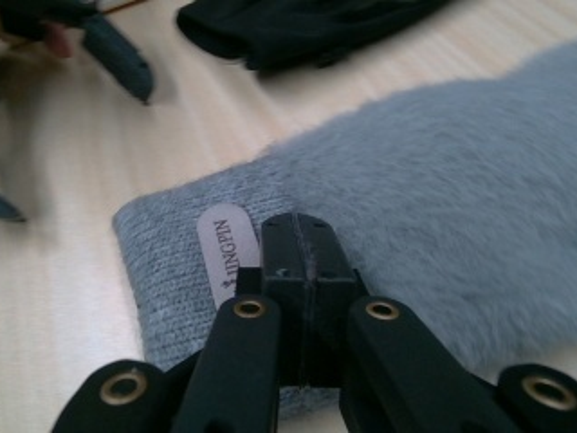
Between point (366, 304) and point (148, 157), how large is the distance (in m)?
0.139

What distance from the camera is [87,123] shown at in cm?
19.4

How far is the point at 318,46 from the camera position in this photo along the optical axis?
178 mm

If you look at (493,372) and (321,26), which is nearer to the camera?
(493,372)

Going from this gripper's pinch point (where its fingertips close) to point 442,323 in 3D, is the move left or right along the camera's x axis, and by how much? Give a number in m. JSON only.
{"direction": "right", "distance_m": 0.039}

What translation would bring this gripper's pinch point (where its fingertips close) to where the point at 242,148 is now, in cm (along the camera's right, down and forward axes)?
(-2.0, -3.7, 6.2)

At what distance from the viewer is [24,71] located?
0.223 m

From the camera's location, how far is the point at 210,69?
0.675ft

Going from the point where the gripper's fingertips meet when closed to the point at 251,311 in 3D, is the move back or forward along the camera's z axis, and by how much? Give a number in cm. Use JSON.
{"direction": "back", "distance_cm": 4.4}

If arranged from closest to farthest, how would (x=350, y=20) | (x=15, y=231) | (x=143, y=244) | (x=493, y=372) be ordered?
(x=493, y=372), (x=143, y=244), (x=15, y=231), (x=350, y=20)

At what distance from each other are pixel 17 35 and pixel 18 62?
65 mm

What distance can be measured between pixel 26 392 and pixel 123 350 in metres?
0.036

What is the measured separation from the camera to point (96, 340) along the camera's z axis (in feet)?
0.443

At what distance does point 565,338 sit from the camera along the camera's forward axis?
99 mm

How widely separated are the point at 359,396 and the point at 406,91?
0.137 meters

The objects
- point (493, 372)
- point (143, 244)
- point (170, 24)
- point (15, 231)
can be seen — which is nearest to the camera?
point (493, 372)

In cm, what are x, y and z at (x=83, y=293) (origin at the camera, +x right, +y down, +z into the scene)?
(-7.9, 3.0, 14.5)

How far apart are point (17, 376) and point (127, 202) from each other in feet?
0.250

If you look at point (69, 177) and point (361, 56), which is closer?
point (69, 177)

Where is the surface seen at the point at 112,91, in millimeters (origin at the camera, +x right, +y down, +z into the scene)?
(-96, -68, 205)

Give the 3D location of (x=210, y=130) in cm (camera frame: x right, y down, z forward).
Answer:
(-3.7, -4.0, 18.3)

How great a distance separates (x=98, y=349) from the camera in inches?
5.24

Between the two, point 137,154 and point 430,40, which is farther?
point 430,40

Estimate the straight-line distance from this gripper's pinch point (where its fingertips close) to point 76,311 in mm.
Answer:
89

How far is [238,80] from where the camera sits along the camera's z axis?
199 millimetres

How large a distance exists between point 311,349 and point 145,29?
228 millimetres

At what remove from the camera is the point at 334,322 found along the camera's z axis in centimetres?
7.7
